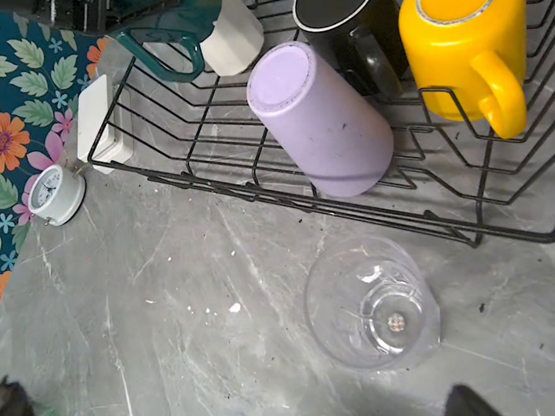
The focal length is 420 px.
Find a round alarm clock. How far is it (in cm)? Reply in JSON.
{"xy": [57, 192], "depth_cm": 65.9}
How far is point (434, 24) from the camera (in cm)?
29.3
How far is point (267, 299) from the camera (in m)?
0.425
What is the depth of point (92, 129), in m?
0.649
